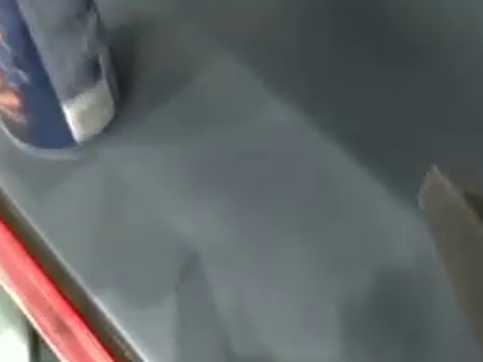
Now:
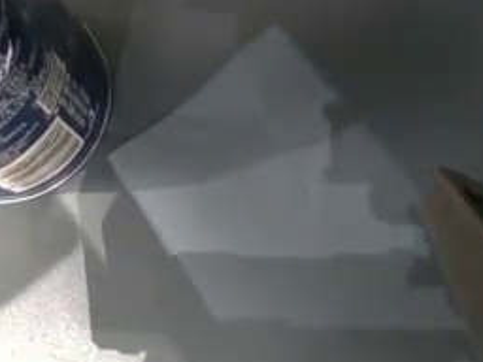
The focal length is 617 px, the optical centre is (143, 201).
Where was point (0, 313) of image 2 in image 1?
[46, 202]
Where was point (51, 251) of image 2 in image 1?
[78, 163]
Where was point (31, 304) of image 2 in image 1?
[66, 195]
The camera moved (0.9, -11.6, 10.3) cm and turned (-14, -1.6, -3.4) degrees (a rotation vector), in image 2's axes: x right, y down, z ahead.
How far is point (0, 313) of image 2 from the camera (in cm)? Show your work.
Same point in image 1: (46, 202)
Lens distortion: small
Corrected for the turn = (46, 202) rotated by (14, 1.6, 3.4) degrees = (66, 43)
Disparity in y = 43 - 313 = -270 px
Pixels from centre = 43 - 201 = -158 px
Depth = (focal length * move down - pixels from centre * move ahead) / disparity = (617 * (-11.6) - (-158) * 10.3) / (-270) = (-7157.2 - (-1627.4)) / (-270) = -5529.8 / (-270) = 20.5 cm
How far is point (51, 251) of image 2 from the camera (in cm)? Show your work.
Same point in image 1: (78, 163)
Lens distortion: small
Corrected for the turn = (78, 163) rotated by (14, 1.6, 3.4) degrees = (100, 3)
Disparity in y = 3 - 251 = -248 px
Pixels from centre = 3 - 201 = -198 px
Depth = (focal length * move down - pixels from centre * move ahead) / disparity = (617 * (-11.6) - (-198) * 10.3) / (-248) = (-7157.2 - (-2039.4)) / (-248) = -5117.8 / (-248) = 20.6 cm
